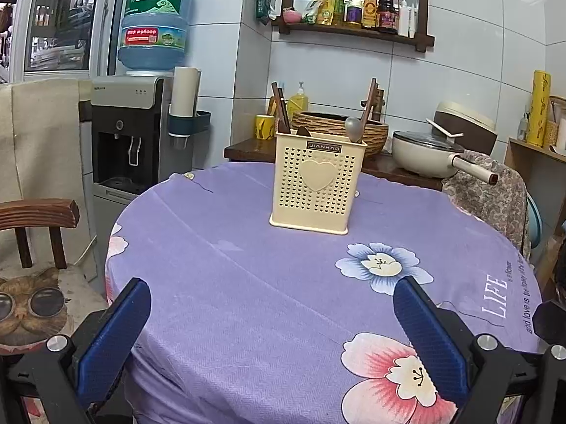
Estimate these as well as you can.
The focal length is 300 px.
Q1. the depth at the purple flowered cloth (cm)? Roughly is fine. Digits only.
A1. 26

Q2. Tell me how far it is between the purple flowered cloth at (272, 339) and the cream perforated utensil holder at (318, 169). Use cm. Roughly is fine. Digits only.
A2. 28

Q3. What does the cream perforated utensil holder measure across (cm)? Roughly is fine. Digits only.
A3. 13

